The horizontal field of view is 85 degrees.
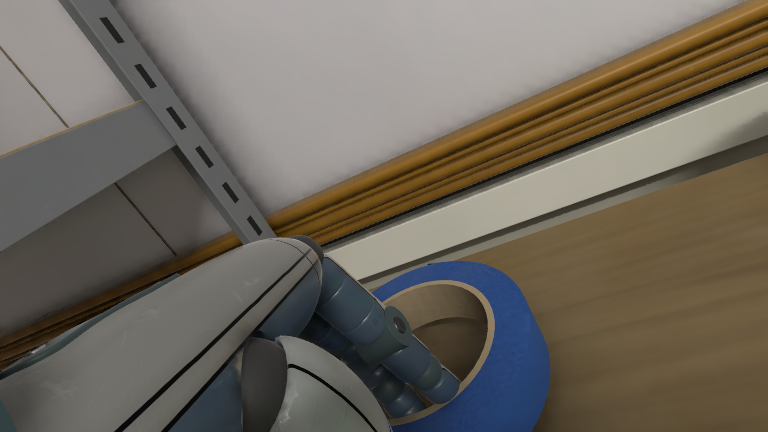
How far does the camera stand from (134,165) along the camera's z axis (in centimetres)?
29.8

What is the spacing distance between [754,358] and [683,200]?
4.63 inches

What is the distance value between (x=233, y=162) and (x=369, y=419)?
0.375 meters

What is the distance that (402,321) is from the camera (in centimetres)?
15.1

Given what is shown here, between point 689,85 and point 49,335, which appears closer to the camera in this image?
point 689,85

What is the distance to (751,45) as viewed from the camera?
0.987ft

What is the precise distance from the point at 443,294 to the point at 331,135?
8.63 inches

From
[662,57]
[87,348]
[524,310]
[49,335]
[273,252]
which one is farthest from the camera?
[49,335]

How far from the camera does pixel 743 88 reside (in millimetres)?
315

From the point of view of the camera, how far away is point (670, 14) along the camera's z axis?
12.32 inches

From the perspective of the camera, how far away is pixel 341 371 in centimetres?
8.6

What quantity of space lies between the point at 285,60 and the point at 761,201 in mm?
344

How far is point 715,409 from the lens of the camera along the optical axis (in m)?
0.155

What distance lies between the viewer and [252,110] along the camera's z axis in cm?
38.7

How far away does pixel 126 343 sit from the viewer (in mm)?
64

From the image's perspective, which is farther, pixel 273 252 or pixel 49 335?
pixel 49 335

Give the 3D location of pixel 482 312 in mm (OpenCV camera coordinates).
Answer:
(49, 48, 207)

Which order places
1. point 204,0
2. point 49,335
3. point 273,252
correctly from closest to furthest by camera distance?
point 273,252 < point 204,0 < point 49,335

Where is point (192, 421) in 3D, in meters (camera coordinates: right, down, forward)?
(-0.028, 0.030, 0.060)

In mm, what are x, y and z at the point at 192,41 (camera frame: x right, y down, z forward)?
(-167, -152, 363)

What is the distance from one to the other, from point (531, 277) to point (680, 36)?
22.0 centimetres

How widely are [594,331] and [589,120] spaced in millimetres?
202

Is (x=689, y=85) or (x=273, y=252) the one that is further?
(x=689, y=85)
